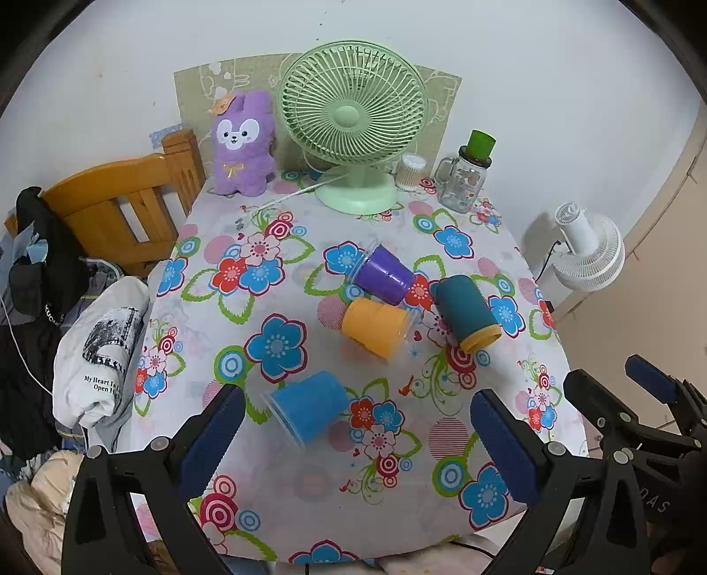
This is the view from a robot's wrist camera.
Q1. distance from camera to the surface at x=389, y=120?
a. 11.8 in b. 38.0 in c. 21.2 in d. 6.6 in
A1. a.

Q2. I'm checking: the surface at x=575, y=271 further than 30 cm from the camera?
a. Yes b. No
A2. a.

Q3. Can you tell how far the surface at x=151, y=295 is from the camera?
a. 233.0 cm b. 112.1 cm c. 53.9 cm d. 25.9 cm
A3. c.

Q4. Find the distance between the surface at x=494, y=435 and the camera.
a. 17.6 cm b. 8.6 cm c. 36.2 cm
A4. b.

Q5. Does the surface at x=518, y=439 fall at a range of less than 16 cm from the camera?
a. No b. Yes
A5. b.

